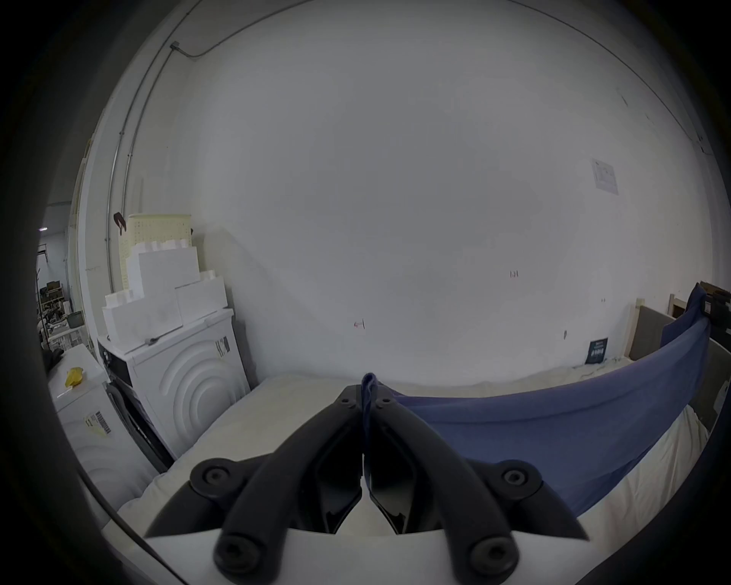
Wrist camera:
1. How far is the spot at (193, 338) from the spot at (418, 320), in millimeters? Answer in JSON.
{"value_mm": 902}
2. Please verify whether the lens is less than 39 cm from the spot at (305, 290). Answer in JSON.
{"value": false}
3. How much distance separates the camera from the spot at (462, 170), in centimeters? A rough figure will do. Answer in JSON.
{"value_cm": 70}
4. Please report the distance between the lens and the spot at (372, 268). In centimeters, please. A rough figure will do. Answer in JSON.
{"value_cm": 84}
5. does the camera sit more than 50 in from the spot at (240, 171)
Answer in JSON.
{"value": false}
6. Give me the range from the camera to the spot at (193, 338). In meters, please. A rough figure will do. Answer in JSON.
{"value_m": 0.65}
